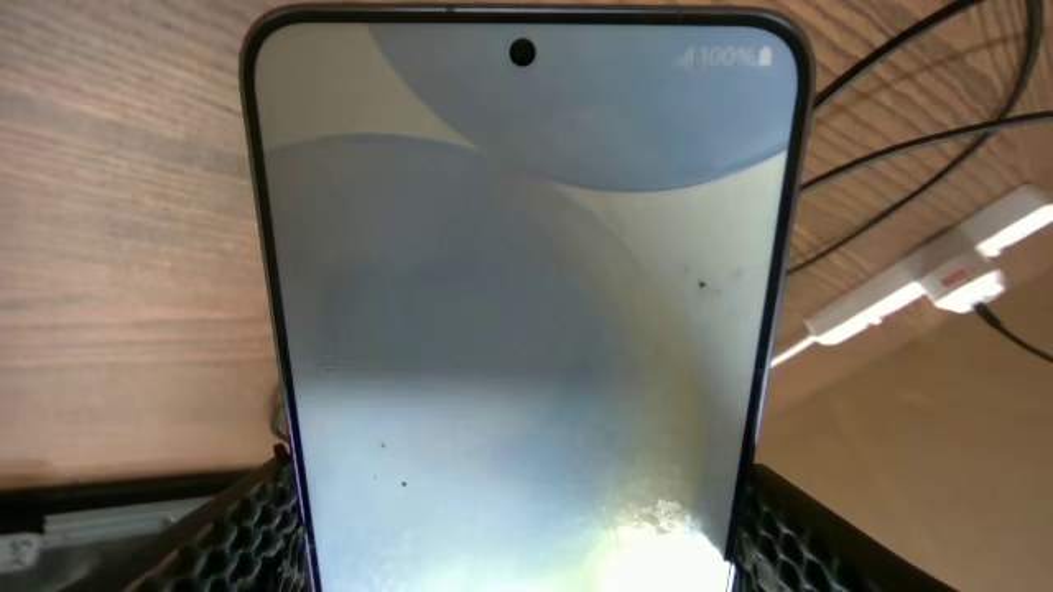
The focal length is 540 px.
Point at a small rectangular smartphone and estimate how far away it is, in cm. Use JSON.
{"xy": [528, 161], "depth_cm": 7.1}
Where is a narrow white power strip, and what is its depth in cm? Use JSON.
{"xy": [948, 272], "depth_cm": 44.2}
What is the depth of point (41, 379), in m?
0.246
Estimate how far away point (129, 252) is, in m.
0.200
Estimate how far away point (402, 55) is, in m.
0.067
